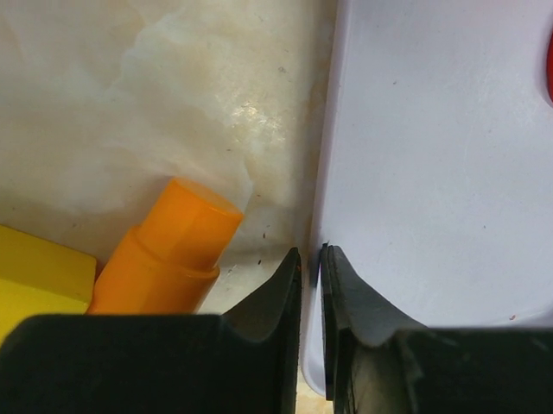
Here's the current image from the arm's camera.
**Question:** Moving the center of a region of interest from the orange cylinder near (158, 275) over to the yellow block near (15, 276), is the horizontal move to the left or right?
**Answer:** left

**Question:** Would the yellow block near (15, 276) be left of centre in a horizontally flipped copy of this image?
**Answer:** no

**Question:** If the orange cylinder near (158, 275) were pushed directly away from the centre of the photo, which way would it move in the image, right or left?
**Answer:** left

